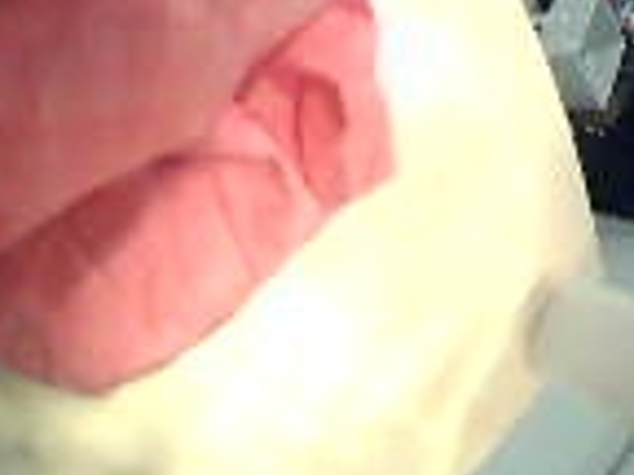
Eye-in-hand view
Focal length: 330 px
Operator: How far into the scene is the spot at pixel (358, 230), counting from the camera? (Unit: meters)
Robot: 0.262 m
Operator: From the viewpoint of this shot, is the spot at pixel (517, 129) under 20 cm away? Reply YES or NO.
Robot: NO
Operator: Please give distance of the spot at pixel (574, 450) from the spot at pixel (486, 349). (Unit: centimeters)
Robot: 68.3 cm
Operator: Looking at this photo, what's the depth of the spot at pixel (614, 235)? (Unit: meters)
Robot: 0.928 m
